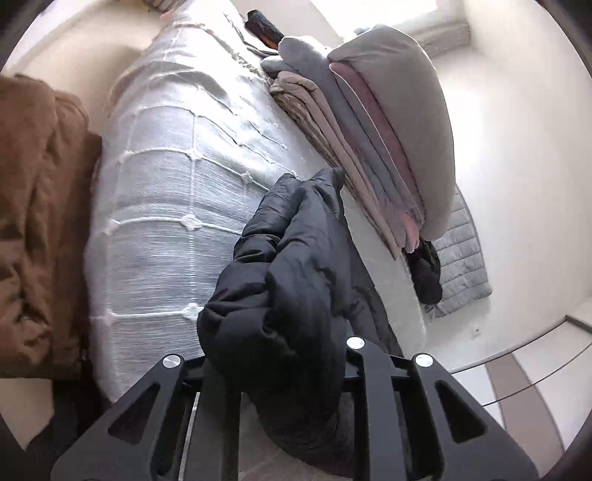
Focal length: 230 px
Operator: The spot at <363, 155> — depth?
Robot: 25.3 inches
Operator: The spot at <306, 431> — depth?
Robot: 2.7 inches
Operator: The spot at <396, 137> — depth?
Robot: 23.8 inches
